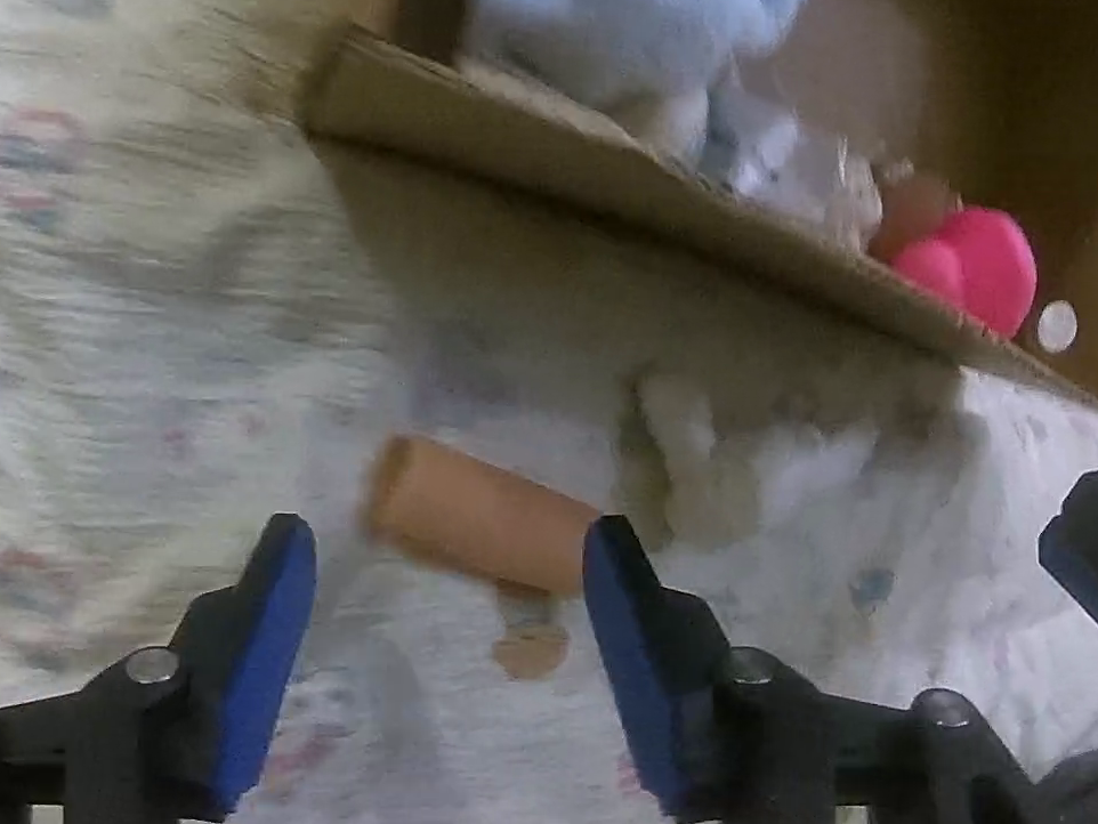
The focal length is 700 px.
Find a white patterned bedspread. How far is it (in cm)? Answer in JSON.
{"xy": [10, 304], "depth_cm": 12.4}
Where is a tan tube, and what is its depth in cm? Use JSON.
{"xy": [442, 505], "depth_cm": 14.7}
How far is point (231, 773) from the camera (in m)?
0.07
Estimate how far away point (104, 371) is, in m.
0.13
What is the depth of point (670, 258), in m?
0.18
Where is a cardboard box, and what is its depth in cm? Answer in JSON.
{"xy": [986, 25], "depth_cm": 22.6}
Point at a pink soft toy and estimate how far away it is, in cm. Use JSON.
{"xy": [974, 263], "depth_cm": 16.8}
